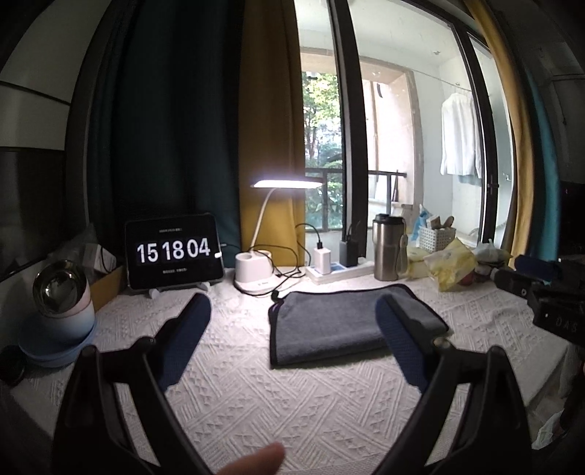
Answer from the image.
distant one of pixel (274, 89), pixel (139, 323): pixel (274, 89)
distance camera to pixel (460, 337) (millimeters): 265
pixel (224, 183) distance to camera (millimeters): 547
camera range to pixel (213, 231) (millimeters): 558
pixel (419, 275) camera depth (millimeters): 519
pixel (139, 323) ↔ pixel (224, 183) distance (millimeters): 388
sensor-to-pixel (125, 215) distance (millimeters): 512
